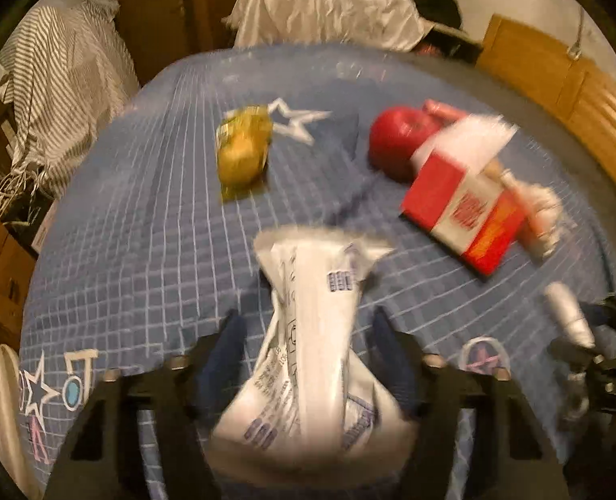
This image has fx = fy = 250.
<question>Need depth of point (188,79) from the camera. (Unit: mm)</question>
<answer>447</answer>
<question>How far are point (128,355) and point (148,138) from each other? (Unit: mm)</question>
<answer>291</answer>
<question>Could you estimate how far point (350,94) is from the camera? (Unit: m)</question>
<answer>0.351</answer>
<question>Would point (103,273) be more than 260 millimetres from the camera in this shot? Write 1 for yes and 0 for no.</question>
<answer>0</answer>
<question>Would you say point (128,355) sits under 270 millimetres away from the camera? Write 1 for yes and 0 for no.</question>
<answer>1</answer>
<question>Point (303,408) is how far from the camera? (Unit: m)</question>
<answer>0.081</answer>
